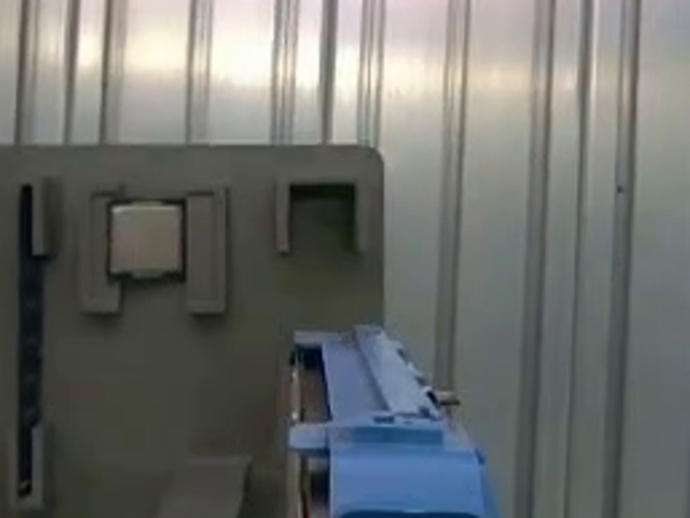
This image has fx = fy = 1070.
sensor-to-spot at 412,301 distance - 0.498 m
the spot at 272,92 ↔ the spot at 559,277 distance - 0.159 m
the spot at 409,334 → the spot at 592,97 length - 0.139 m
